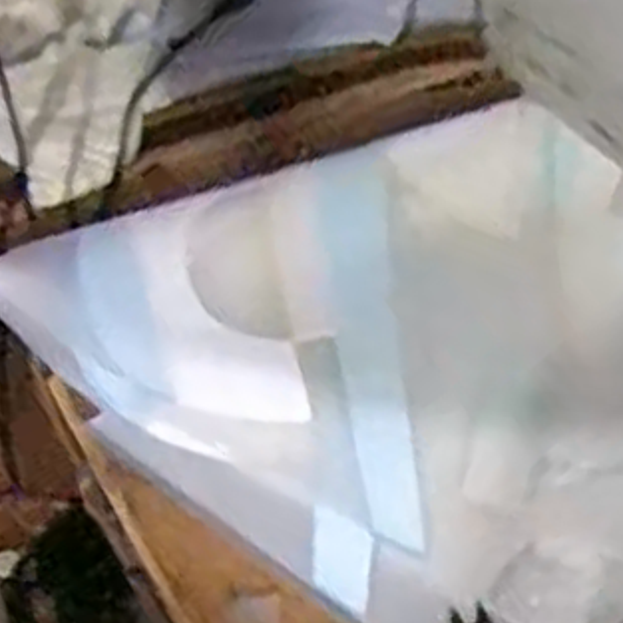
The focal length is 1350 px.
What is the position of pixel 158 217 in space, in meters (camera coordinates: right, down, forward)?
(-0.126, -0.077, 1.114)

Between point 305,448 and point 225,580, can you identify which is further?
point 305,448

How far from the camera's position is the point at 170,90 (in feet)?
4.450

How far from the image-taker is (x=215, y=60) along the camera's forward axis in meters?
1.376

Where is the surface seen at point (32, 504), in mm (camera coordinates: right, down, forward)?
(-281, 194, 1336)

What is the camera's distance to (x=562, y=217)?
3.874 feet

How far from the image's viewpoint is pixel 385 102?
4.552 feet

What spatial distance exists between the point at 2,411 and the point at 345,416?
50.9cm

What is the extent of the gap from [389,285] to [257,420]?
171 mm

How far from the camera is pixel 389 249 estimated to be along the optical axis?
1.110m

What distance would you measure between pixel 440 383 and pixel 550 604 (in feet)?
0.715

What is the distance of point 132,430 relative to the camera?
978 millimetres

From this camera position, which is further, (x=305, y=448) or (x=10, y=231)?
(x=10, y=231)

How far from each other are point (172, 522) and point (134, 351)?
163 mm

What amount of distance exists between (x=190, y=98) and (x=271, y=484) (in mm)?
522

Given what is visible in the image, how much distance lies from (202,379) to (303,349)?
8.5 centimetres

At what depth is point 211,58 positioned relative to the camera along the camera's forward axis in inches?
54.29

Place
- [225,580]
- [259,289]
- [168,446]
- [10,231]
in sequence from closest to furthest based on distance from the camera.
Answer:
[225,580]
[168,446]
[259,289]
[10,231]

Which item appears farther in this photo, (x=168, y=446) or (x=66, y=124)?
(x=66, y=124)

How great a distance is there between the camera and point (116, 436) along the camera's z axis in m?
0.978

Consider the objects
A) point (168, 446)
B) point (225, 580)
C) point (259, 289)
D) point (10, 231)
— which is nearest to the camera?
point (225, 580)

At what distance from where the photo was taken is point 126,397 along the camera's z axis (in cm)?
99.2

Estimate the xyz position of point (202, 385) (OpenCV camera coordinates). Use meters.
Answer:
(-0.083, 0.055, 1.016)
